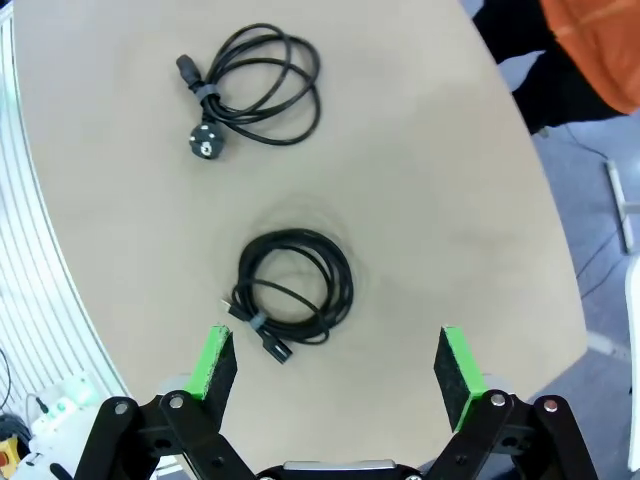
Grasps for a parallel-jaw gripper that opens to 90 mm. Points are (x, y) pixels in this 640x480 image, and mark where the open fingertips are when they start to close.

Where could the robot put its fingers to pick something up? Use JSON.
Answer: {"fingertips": [[251, 98], [266, 131]]}

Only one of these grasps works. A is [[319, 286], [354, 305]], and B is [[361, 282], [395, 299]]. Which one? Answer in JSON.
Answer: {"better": "A", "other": "misses"}

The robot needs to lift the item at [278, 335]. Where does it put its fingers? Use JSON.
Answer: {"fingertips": [[285, 276], [287, 303]]}

